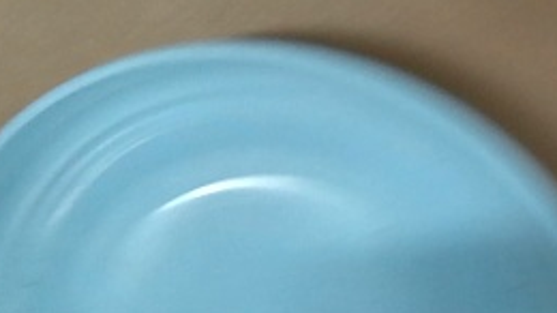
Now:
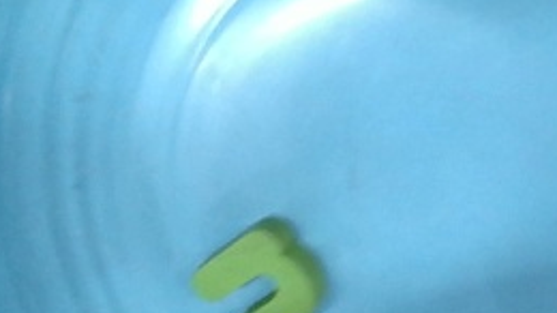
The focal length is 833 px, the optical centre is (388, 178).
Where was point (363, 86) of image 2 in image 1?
[229, 286]
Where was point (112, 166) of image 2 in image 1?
out of view
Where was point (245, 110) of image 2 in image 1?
[146, 297]
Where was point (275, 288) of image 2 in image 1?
out of view
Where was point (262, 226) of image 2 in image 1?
out of view
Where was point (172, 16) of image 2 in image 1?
[95, 231]
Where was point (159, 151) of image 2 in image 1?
out of view
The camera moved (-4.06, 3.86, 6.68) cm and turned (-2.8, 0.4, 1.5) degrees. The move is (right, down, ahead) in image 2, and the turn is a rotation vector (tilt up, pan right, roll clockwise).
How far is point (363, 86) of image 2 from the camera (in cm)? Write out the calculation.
In image 1: (229, 286)
Lens distortion: small
Corrected for the turn = (229, 286) rotated by (2.8, -0.4, -1.5) degrees = (226, 249)
Shift in y = 249 - 86 = 163 px
Pixels from centre = 249 - 178 = 71 px
Depth = (focal length × move down - pixels from centre × move ahead) / shift = (833 × 3.86 - 71 × 6.68) / 163 = (3215.38 - 474.28) / 163 = 2741.1 / 163 = 16.8 cm
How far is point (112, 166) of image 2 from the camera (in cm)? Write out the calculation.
In image 1: out of view, so can't triangulate
Depth by eye ≈ 17.9 cm
